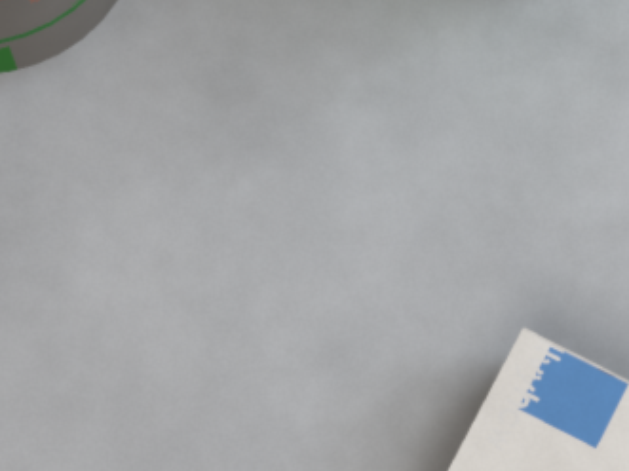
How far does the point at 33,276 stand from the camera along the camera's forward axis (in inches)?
25.81

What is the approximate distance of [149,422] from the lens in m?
0.644

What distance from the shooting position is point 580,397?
61.1cm

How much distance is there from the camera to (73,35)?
2.170ft

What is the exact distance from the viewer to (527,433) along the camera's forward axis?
1.995 feet

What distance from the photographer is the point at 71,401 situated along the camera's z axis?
0.646 m

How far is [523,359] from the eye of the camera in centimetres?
61.4
